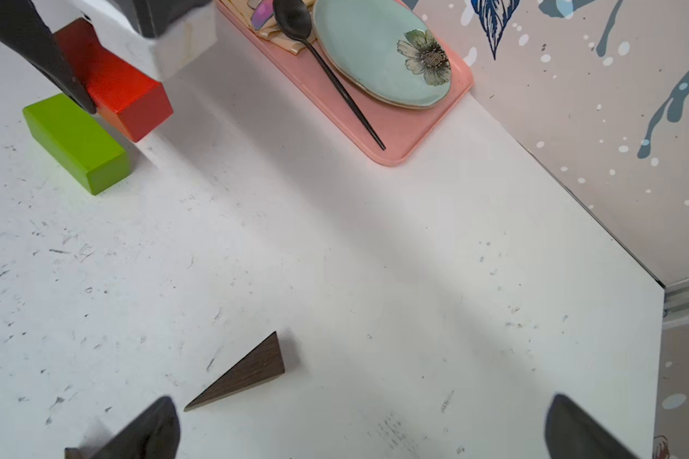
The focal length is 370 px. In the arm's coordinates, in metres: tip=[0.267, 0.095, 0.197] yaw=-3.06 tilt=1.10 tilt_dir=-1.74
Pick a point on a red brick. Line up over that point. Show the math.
Red brick: at (119, 90)
Spot straight below the gripper: (236, 442)
Offset right in the picture ≈ -0.108 m
Offset up in the picture ≈ 0.145 m
Picture right, in the arm's axes = (cos(yaw), sin(yaw)) = (cos(-3.06), sin(-3.06)) = (-0.997, -0.082)
Picture up, in the arm's axes = (-sin(yaw), cos(yaw)) = (0.082, -0.997)
Move = offset right · picture right + offset up · picture up = -0.108 · (-0.997, -0.082) + 0.145 · (0.082, -0.997) = (0.120, -0.136) m
Goal = tip + move = (0.267, 0.095) + (0.120, -0.136) = (0.387, -0.041) m
Distance to move = √(0.120² + (-0.136)²) = 0.181 m
Lined up before moving (within 0.02 m)? 0.181 ≥ 0.02, so no
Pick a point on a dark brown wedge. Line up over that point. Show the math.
Dark brown wedge: at (248, 375)
Spot straight below the gripper: (236, 442)
Offset right in the picture ≈ -0.004 m
Offset up in the picture ≈ 0.032 m
Picture right, in the arm's axes = (cos(yaw), sin(yaw)) = (cos(-3.06), sin(-3.06)) = (-0.997, -0.082)
Picture up, in the arm's axes = (-sin(yaw), cos(yaw)) = (0.082, -0.997)
Move = offset right · picture right + offset up · picture up = -0.004 · (-0.997, -0.082) + 0.032 · (0.082, -0.997) = (0.007, -0.032) m
Goal = tip + move = (0.267, 0.095) + (0.007, -0.032) = (0.274, 0.063) m
Distance to move = √(0.007² + (-0.032)²) = 0.033 m
Lined up before moving (within 0.02 m)? 0.033 ≥ 0.02, so no
